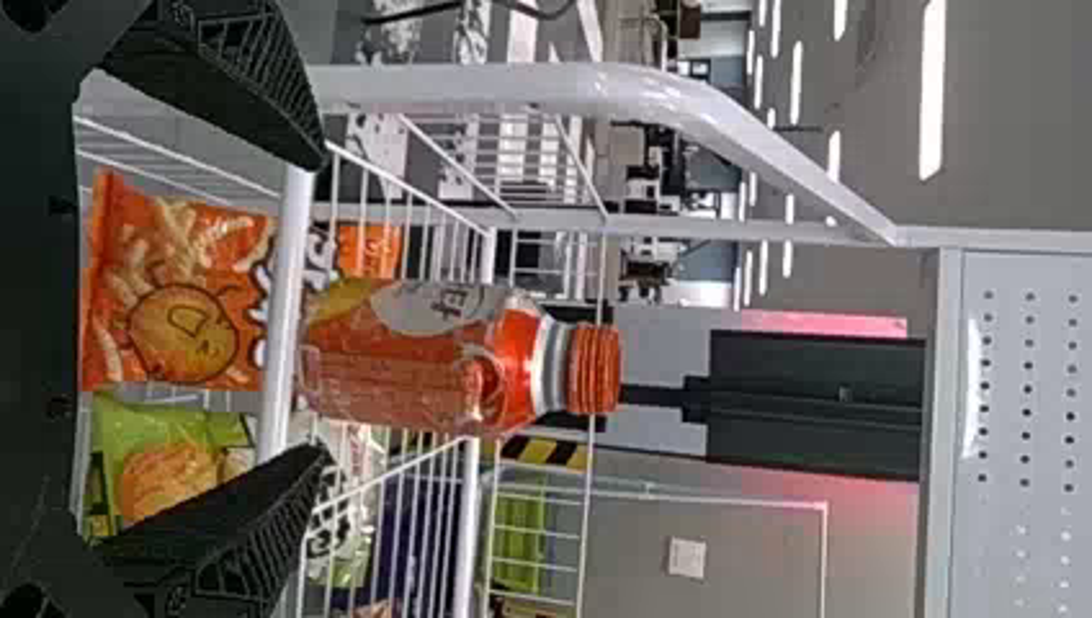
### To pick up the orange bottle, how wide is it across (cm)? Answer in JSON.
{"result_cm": 5.9}

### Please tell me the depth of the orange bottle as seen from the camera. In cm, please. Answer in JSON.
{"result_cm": 21.6}

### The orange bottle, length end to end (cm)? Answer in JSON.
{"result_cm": 13.0}

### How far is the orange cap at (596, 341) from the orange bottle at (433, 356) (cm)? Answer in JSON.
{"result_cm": 6.4}

